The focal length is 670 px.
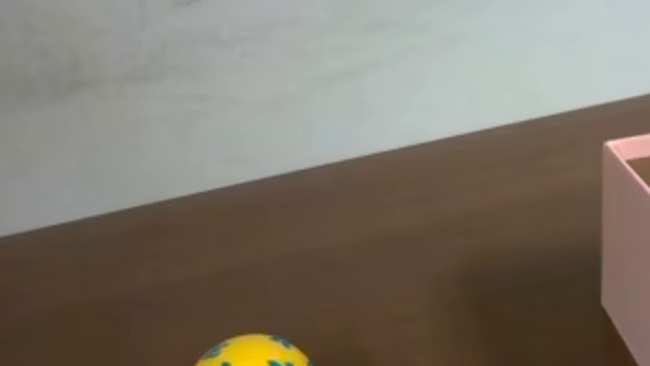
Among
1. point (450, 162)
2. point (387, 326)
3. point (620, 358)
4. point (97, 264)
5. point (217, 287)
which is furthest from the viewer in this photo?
point (450, 162)

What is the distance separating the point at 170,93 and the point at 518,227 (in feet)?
1.044

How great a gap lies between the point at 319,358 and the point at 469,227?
0.161m

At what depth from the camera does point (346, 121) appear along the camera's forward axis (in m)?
0.618

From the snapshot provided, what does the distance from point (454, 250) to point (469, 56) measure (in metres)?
0.224

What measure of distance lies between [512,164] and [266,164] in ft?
0.735

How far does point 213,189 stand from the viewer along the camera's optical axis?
63.2cm

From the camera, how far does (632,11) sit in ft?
1.966

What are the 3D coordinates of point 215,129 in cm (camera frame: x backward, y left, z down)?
(-61.0, 9.6, -4.7)

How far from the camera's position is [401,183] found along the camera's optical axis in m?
0.567

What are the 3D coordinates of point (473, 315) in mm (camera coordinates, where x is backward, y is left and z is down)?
(-387, -89, 79)

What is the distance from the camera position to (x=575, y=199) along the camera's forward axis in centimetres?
48.3

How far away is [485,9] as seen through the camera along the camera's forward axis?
0.588m

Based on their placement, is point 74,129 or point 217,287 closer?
point 217,287

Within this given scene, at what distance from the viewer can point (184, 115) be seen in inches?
23.71

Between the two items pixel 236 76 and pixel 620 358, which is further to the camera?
pixel 236 76

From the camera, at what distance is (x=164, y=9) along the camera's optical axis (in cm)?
56.6

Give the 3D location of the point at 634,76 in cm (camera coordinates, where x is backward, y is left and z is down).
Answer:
(-62.5, -30.0, -10.3)

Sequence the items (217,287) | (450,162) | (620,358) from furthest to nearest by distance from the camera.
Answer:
(450,162)
(217,287)
(620,358)

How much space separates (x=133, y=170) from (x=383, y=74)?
241 mm

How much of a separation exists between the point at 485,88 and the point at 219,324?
337 millimetres

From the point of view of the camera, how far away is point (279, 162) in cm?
62.8

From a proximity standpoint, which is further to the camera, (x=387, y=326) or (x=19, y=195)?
(x=19, y=195)
